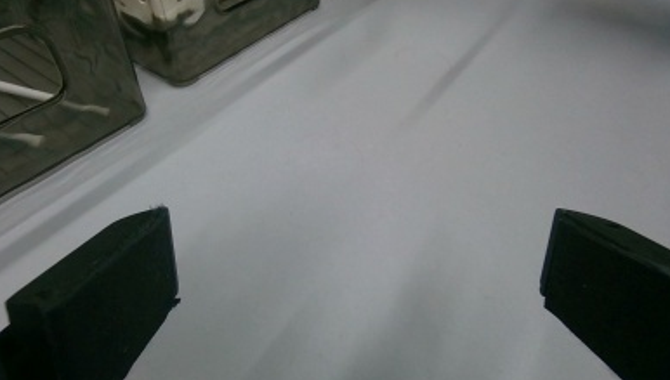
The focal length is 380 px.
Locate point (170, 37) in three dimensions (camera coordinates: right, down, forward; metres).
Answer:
(-0.086, -0.080, 0.196)

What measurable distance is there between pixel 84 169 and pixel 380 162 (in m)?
0.145

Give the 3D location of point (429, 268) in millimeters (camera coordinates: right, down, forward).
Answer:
(40, 33, 162)

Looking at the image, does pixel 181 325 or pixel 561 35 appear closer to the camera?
pixel 181 325

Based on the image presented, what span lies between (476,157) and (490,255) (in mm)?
63

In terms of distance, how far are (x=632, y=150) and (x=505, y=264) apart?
0.133 meters

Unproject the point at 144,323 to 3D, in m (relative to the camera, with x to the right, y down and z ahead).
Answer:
(-0.038, 0.027, 0.074)

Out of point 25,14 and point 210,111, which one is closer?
point 25,14

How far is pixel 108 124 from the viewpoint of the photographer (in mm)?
183

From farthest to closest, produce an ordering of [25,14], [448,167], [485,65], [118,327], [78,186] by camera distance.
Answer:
[485,65]
[448,167]
[78,186]
[25,14]
[118,327]

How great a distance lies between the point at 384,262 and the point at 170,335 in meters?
0.087

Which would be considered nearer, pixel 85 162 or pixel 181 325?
pixel 181 325

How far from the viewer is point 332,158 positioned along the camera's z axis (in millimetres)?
197

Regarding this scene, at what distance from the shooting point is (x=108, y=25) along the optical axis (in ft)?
0.526

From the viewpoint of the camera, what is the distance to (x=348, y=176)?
0.624 ft

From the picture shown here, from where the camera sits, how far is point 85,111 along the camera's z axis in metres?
0.169

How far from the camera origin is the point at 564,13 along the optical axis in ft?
1.128

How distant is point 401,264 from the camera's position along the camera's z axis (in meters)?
0.161

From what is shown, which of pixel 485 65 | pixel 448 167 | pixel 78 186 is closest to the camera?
pixel 78 186

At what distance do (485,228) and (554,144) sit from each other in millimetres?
87

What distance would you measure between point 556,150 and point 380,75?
0.115m

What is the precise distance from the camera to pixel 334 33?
278 mm

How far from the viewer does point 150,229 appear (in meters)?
0.075
